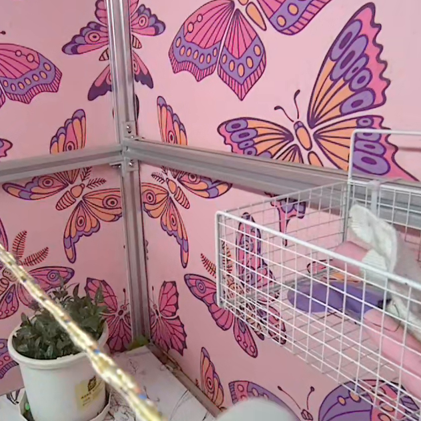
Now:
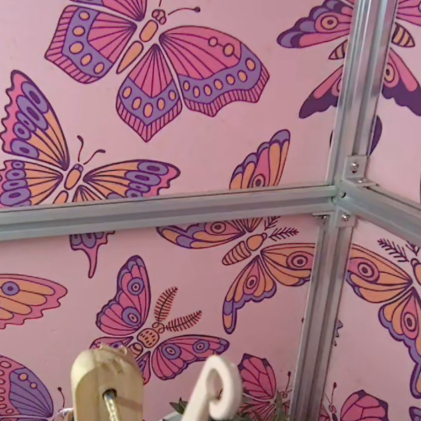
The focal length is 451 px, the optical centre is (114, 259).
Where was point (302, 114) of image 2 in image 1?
[90, 98]
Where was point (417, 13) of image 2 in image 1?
[138, 27]
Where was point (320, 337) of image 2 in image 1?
[137, 256]
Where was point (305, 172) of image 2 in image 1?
[101, 137]
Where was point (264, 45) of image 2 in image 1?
[54, 53]
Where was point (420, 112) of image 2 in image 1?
[151, 86]
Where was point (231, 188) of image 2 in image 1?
[51, 153]
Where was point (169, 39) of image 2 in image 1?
out of view
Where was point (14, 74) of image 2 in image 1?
out of view
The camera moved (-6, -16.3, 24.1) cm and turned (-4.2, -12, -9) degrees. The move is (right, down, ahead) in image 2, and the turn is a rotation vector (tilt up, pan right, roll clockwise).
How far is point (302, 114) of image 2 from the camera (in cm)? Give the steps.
Same point in image 1: (90, 98)
Lens distortion: small, but non-square pixels can throw off triangulation
Depth by eye ≈ 56.9 cm
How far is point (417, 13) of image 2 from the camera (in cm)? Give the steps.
Same point in image 1: (138, 27)
Lens distortion: small, but non-square pixels can throw off triangulation
Depth by eye ≈ 48.0 cm
